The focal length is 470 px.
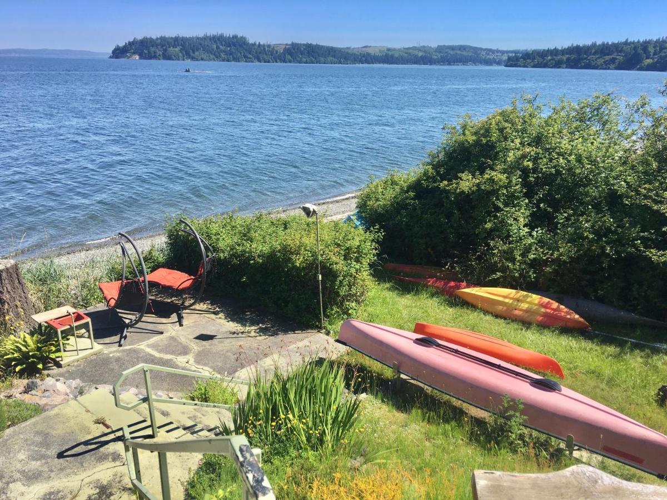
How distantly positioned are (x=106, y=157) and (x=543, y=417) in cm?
3331

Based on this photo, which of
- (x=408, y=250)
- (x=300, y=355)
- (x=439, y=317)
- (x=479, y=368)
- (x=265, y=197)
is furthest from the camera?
(x=265, y=197)

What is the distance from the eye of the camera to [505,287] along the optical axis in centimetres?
1097

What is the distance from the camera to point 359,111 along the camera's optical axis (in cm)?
6266

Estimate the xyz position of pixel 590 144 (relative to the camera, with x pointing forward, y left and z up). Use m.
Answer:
(12.27, -6.76, 2.77)

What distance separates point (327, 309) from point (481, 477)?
598 centimetres

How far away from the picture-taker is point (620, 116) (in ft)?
45.9

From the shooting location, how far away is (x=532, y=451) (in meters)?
5.43

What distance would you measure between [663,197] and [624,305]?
2396 millimetres

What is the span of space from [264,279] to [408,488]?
19.6 ft

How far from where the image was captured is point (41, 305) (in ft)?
29.7

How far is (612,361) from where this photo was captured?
795cm

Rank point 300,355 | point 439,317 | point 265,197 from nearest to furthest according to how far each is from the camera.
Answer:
1. point 300,355
2. point 439,317
3. point 265,197

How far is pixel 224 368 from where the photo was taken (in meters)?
7.29

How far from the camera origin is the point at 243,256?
32.0ft

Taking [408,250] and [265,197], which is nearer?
[408,250]

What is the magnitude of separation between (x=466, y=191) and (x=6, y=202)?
21440mm

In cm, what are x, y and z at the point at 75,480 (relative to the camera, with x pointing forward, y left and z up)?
(432, 239, -214)

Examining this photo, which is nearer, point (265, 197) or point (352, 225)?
point (352, 225)

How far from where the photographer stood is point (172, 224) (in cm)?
1102

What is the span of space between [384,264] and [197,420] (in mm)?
8271

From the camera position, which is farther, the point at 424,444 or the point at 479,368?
the point at 479,368

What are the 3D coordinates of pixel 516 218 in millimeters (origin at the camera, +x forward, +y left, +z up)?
(11539, -4526, 790)
